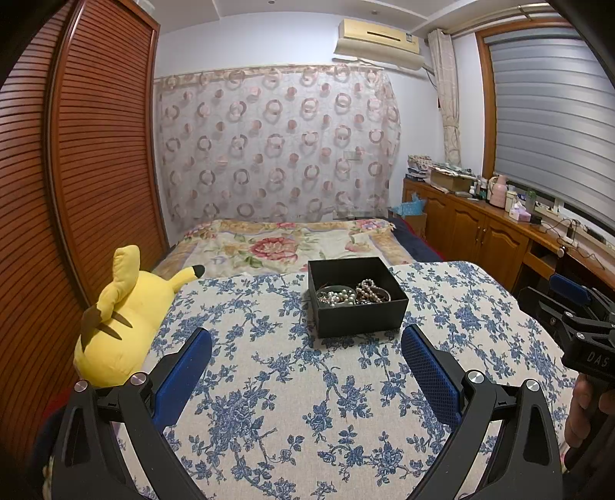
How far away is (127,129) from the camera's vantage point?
28.54 inches

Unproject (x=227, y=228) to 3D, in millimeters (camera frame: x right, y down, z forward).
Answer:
(-500, -211, 1416)

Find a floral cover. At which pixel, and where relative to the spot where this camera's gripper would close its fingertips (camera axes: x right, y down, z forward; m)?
(285,246), offset (-0.120, -0.117, 1.150)

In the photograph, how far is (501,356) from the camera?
9.80 inches

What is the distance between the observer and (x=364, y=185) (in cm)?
219.1

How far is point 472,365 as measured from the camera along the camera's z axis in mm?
249

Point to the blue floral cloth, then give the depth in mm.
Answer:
(292, 385), 254 mm

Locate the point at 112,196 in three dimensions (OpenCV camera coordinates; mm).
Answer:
(-807, -271, 703)

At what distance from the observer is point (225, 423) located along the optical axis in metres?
0.202

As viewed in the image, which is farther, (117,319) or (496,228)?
(496,228)

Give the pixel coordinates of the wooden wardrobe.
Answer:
(77, 192)

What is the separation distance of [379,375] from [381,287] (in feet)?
0.560

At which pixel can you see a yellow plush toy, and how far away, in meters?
(123, 319), 0.451 meters

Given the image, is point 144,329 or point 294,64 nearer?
point 144,329

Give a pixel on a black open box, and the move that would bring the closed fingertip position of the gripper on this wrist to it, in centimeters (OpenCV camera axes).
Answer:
(361, 314), offset (7.3, 3.4, 17.4)

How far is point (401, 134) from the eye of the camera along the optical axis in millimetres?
2014

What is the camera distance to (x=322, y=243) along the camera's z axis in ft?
4.317

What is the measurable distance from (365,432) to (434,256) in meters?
1.149

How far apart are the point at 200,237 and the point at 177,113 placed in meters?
1.384

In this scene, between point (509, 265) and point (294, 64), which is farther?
point (294, 64)

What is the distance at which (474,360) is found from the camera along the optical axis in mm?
256

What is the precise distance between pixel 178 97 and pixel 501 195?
2.818m
